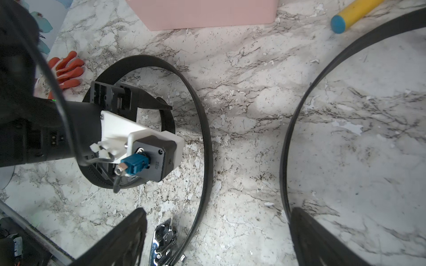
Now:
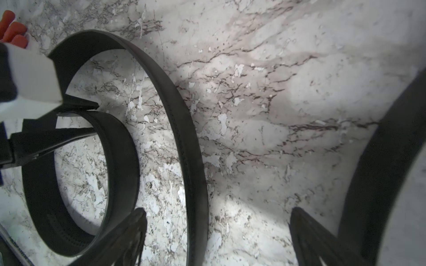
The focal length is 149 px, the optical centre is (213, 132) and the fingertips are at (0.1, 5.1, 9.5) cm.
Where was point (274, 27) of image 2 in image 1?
[248, 74]
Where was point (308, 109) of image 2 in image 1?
[265, 110]
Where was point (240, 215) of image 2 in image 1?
[232, 168]
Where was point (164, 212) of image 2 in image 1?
[184, 174]
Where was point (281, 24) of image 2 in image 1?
[252, 72]
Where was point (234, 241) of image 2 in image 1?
[228, 184]
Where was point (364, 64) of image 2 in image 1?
[286, 91]
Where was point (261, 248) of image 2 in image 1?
[244, 184]
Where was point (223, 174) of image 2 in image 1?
[222, 146]
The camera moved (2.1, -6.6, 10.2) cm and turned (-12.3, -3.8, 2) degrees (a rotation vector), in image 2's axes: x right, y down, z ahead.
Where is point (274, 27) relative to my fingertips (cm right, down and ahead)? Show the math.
In image 1: (248, 74)
Lens distortion: small, but non-square pixels can throw off triangulation
Depth by eye ~ 12.2 cm
Right of the camera ~ 4.9 cm
Down from the camera ~ -8.0 cm
Offset = (right, down, depth) - fingertips = (4.9, -8.0, 12.2) - (0.1, 5.1, 9.5) = (4.8, -13.1, 2.7) cm
Between the fingers? no
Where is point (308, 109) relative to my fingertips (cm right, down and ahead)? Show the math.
In image 1: (265, 110)
Lens distortion: small, but non-square pixels can throw off triangulation
Depth by eye ~ 11.1 cm
Right of the camera = (x - centre x) * depth / focal length = (308 - 213) * 11.1 / 149 = 7.1 cm
Down from the camera = (y - centre y) * depth / focal length = (109 - 132) * 11.1 / 149 = -1.7 cm
Offset = (right, down, depth) - fingertips = (7.1, -1.7, 11.1) - (0.1, 5.1, 9.5) = (7.0, -6.8, 1.6) cm
Between the fingers? no
